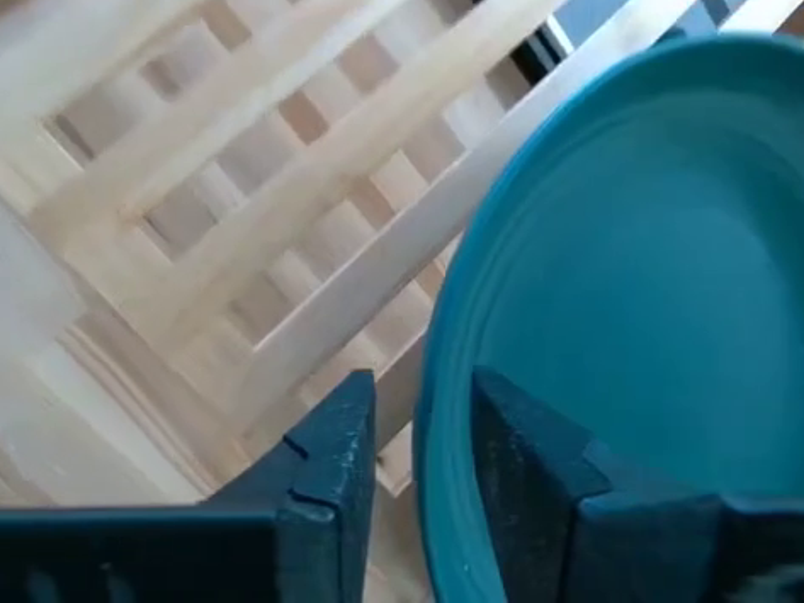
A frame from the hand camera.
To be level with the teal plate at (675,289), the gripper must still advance 6 cm.
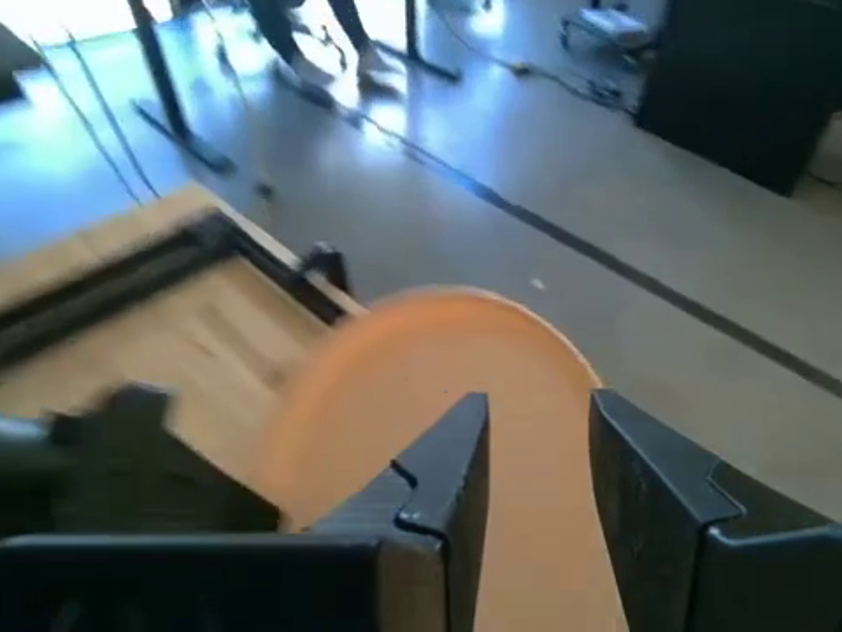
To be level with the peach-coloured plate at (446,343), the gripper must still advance 14 cm.
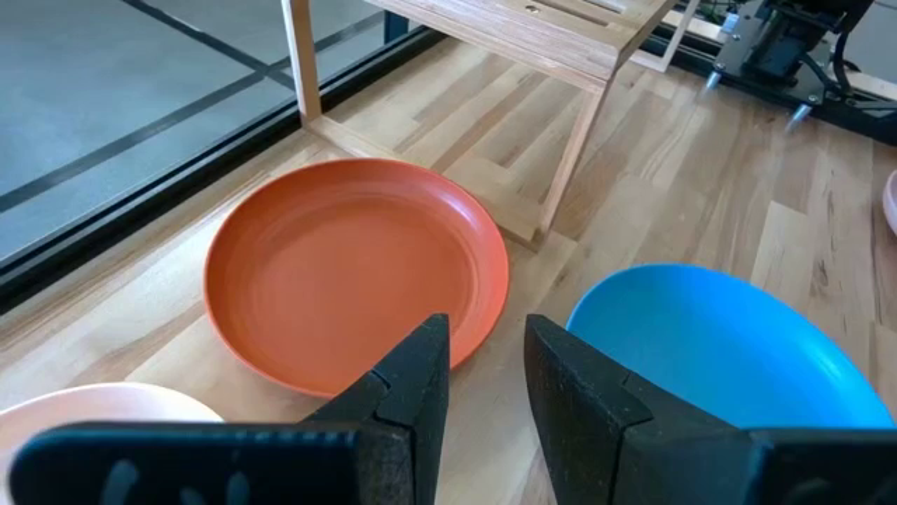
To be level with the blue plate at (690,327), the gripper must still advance 19 cm.
